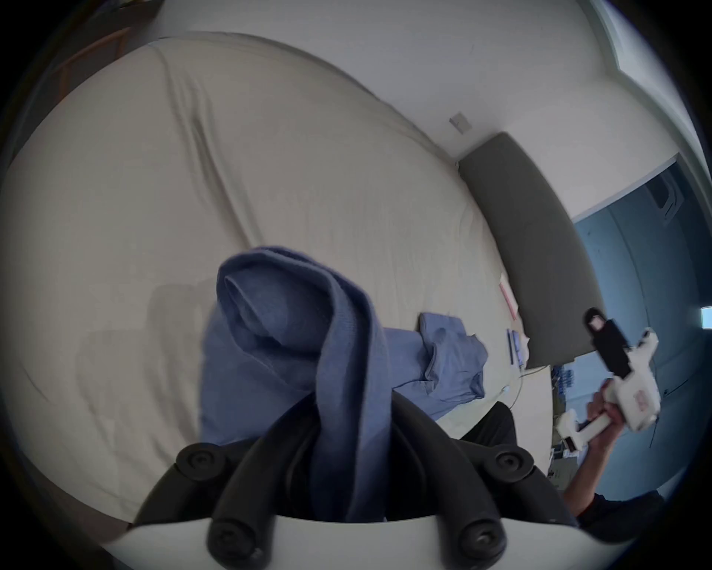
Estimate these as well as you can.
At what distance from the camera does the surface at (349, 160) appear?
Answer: 40.3 centimetres from the camera.
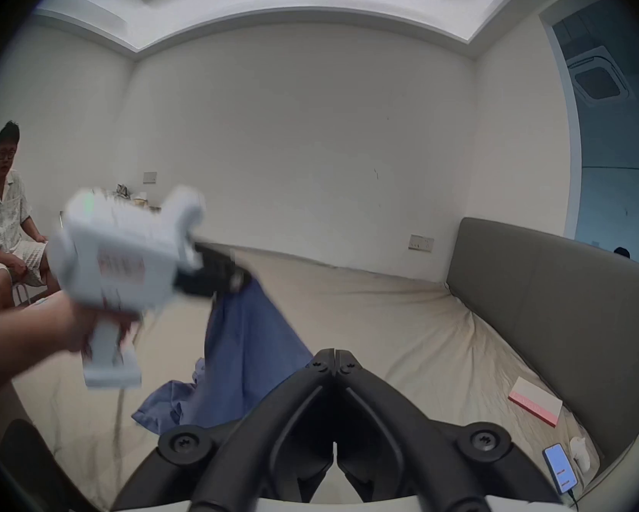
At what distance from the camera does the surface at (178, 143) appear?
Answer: 133.7 centimetres from the camera.
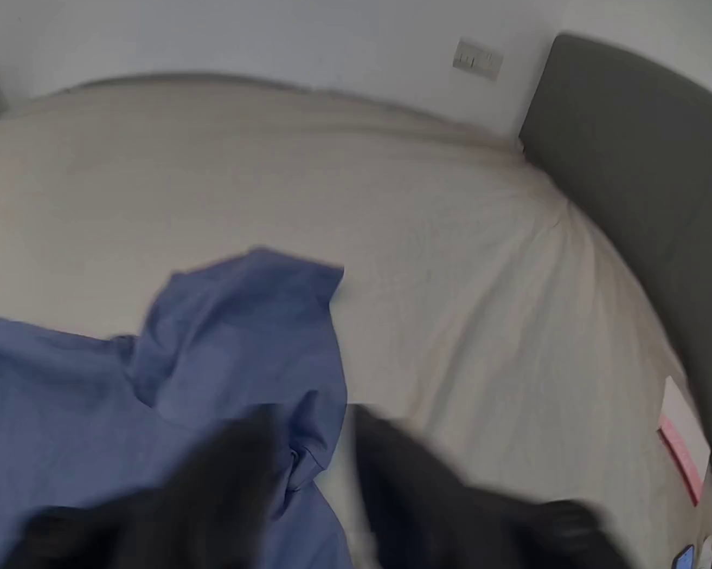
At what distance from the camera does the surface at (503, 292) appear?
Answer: 36.5 centimetres from the camera.
